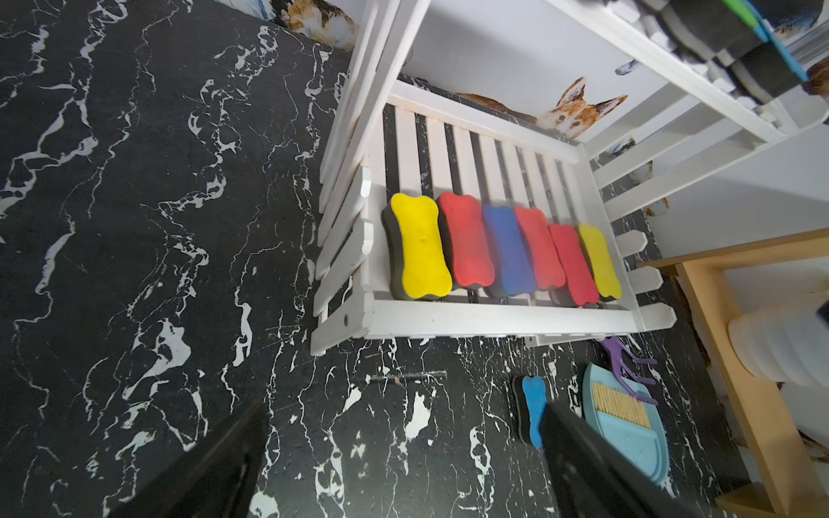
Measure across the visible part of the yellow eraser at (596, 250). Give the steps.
True span ≈ 7.0 cm
Opposite edges: (588, 225), (612, 297)
Span in the image = √((612 - 588)² + (297 - 225)²) = 76 px
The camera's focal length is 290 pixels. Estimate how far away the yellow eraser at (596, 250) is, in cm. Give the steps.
Depth = focal length · true span / span in the image = 290 · 7.0 / 76 = 26.7 cm
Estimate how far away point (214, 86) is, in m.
0.339
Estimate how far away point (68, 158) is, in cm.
25.7
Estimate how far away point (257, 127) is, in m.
0.344
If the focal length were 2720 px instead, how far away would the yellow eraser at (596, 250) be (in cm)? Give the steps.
Depth = focal length · true span / span in the image = 2720 · 7.0 / 76 = 250.5 cm
